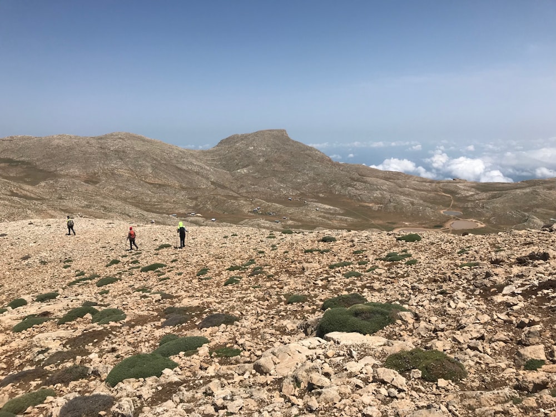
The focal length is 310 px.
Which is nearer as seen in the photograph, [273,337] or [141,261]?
[273,337]

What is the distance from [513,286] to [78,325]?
775 inches

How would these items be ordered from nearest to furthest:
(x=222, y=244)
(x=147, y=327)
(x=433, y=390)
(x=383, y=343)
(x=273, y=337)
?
(x=433, y=390), (x=383, y=343), (x=273, y=337), (x=147, y=327), (x=222, y=244)

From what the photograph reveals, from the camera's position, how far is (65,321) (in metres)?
15.6

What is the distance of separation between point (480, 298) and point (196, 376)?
1095 cm

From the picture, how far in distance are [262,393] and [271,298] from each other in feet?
28.9

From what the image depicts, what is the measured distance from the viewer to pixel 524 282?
12.3 metres

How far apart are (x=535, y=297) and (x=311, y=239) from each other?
20.1 metres

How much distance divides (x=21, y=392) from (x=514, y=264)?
20.9m

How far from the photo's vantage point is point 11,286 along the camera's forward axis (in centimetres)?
2386

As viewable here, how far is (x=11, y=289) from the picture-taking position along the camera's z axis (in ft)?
75.8

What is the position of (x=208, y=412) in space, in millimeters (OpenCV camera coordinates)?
(-1743, 5132, 7691)

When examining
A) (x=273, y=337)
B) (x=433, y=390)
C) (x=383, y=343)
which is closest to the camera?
(x=433, y=390)

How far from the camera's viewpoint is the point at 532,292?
11.4 m

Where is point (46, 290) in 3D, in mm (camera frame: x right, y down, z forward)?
(-16936, 6012, 22391)

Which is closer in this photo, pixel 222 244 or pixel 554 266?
pixel 554 266

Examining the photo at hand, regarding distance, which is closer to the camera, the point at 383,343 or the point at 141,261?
the point at 383,343

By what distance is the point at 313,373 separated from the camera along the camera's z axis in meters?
8.31

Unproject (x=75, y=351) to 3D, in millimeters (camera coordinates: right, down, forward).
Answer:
(-8191, 5786, 12344)

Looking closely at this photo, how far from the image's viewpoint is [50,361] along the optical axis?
1163 cm

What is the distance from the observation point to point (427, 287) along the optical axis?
1438 cm

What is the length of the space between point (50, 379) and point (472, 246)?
912 inches

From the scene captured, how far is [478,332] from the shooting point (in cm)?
944
